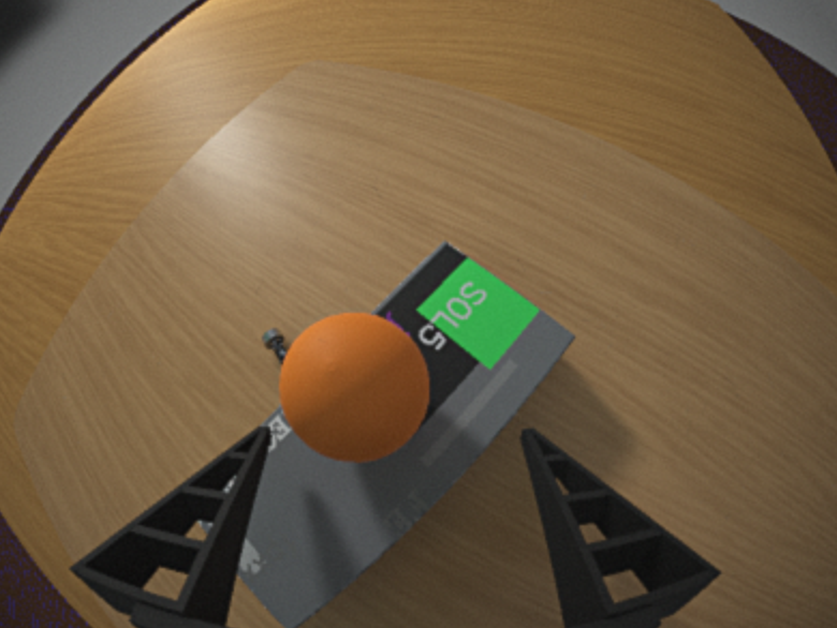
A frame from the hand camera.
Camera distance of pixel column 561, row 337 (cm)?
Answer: ~12.5 cm
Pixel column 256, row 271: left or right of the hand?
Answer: Left
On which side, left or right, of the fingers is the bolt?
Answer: Left
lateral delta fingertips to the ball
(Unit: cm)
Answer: Left by 0.9 cm
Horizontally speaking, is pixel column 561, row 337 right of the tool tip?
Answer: Yep
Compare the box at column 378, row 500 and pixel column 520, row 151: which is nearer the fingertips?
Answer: The box
